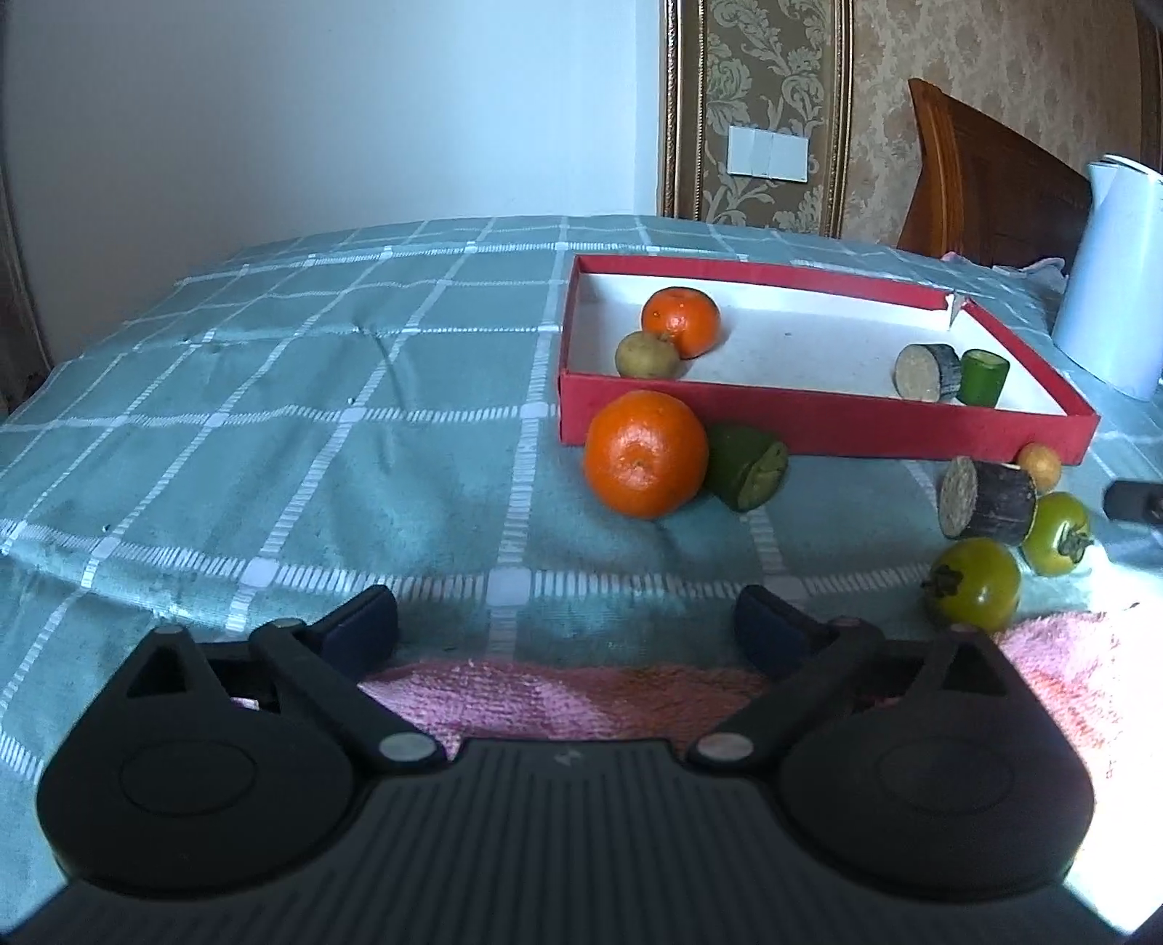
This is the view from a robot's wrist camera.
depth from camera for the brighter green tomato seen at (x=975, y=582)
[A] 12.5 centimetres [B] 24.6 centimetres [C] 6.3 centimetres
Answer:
[A] 12.5 centimetres
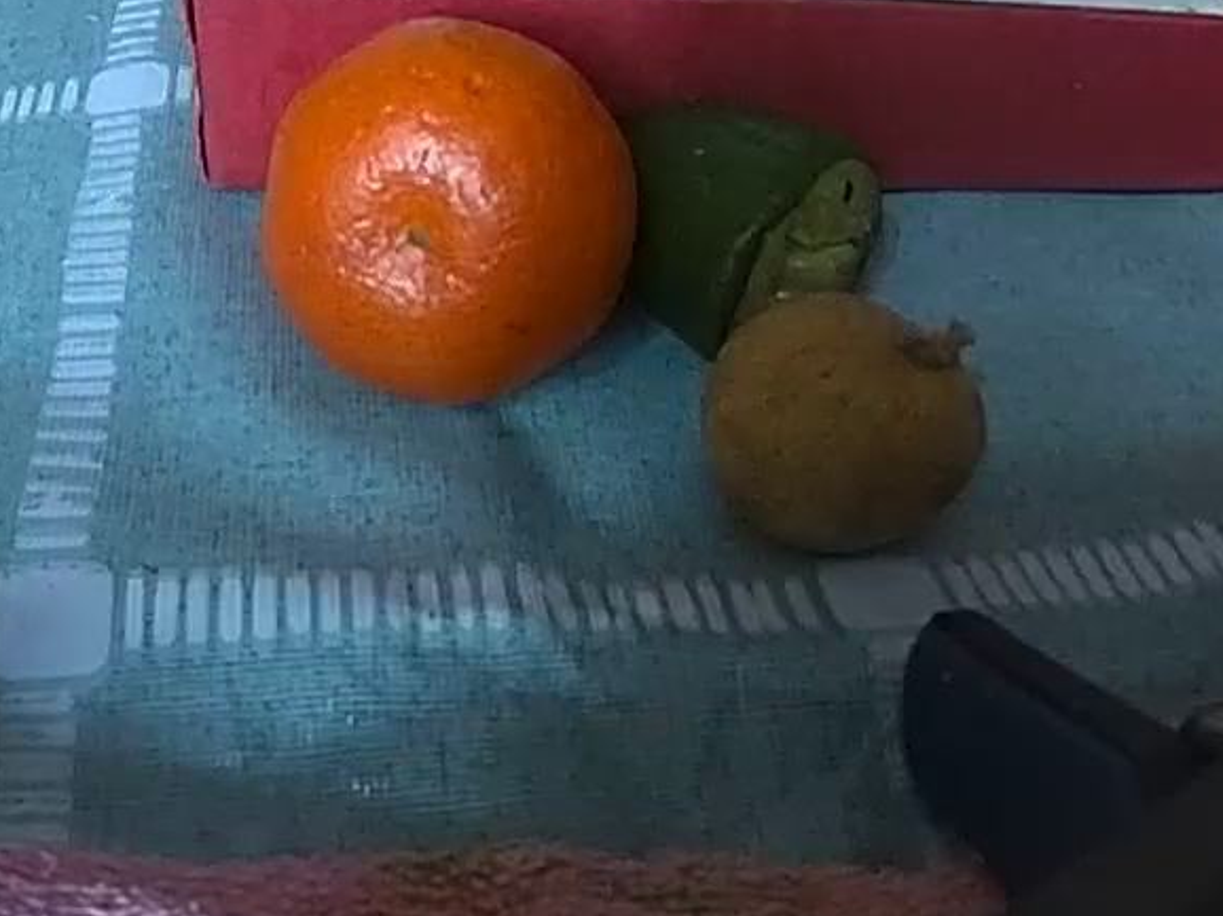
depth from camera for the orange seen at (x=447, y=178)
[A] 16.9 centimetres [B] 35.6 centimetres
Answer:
[A] 16.9 centimetres
